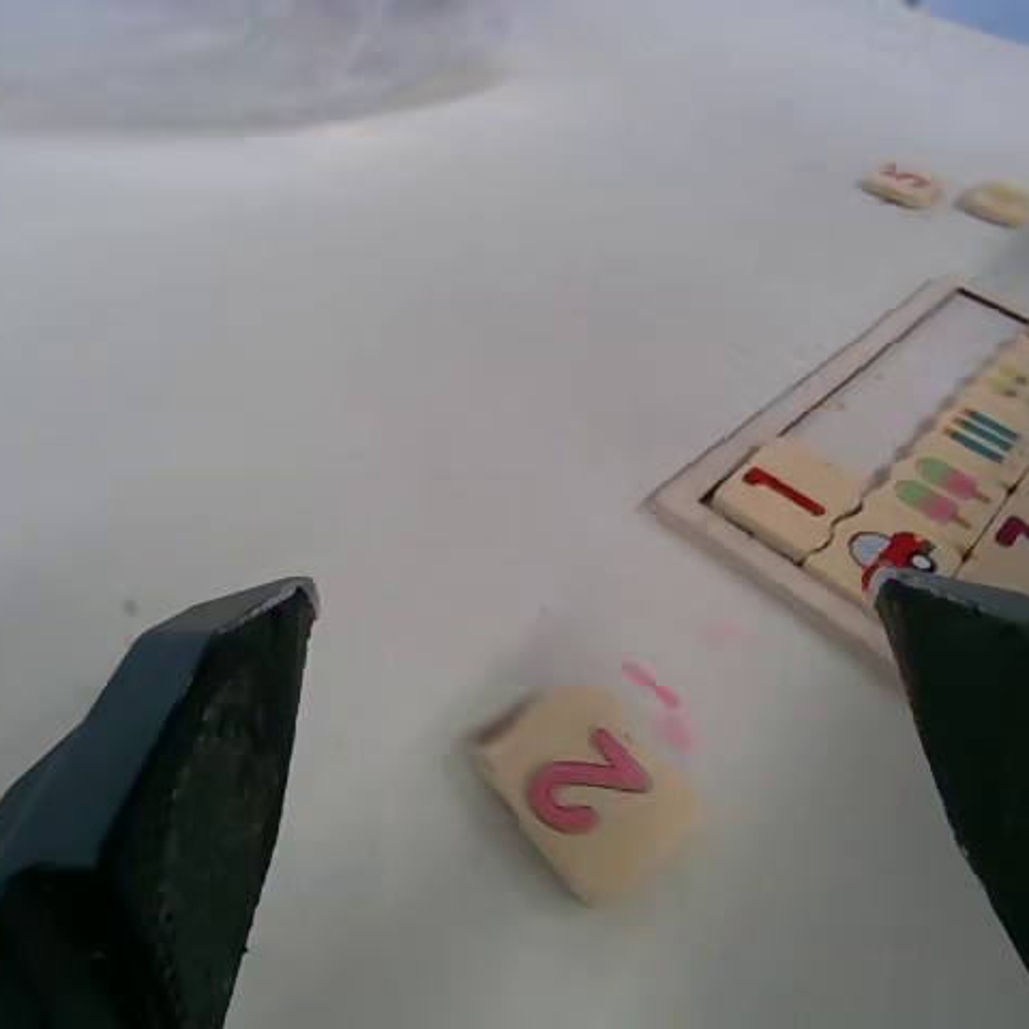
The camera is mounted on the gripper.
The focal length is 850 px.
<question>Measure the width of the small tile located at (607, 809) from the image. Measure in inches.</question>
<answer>Roughly 1.4 in.</answer>
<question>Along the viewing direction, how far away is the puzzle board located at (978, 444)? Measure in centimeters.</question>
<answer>I'd say 24.0 cm.</answer>
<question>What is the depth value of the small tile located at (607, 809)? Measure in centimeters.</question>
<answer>It's 14.9 cm away.</answer>
